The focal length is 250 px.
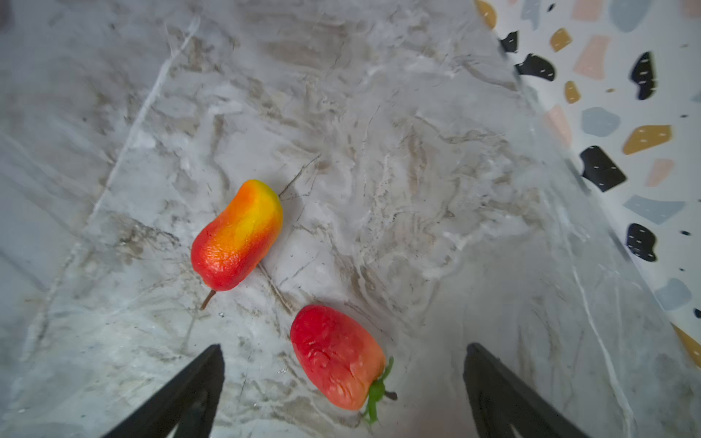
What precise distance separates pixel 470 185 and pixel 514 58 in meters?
0.224

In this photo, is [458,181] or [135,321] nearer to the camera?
[135,321]

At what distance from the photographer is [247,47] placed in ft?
0.821

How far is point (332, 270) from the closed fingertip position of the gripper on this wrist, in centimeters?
12.7

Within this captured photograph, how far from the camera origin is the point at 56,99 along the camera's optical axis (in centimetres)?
20.2

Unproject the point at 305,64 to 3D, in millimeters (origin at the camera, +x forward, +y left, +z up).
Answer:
(260, 42, 151)

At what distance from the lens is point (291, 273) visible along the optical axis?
21.3 cm

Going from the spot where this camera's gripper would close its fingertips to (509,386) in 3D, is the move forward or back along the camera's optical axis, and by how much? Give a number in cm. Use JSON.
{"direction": "back", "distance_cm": 2.4}

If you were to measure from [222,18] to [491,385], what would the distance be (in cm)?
34.2

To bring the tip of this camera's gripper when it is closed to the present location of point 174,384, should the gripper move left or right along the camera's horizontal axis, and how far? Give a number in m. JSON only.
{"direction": "left", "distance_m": 0.049}

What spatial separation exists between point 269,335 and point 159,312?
8.4 centimetres

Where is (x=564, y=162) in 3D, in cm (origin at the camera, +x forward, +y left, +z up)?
(32.1, -28.7, 6.6)

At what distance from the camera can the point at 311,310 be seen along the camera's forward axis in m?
0.191

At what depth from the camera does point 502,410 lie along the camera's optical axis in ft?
0.241

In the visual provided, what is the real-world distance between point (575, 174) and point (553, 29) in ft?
0.575

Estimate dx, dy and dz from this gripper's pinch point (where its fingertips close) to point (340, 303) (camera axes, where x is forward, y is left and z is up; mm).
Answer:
(121, 3, -21)

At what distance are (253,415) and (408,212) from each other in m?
0.206

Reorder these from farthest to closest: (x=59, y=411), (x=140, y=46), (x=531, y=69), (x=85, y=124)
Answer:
1. (x=531, y=69)
2. (x=140, y=46)
3. (x=85, y=124)
4. (x=59, y=411)

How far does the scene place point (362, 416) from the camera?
201 mm

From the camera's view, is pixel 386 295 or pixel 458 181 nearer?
pixel 386 295

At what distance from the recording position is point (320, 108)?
25.3cm

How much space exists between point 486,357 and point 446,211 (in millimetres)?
193

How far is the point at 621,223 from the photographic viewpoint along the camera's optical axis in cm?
32.1

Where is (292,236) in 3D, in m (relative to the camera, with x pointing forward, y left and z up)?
(0.219, 0.047, -0.017)

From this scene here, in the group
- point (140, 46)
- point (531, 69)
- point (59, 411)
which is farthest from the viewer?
point (531, 69)

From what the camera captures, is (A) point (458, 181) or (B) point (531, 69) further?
(B) point (531, 69)

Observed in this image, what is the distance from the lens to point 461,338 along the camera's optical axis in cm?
23.2
